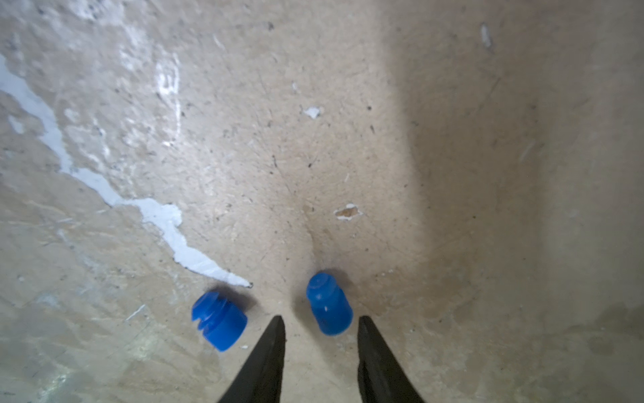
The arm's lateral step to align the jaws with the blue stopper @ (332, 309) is 0.4 cm to the right.
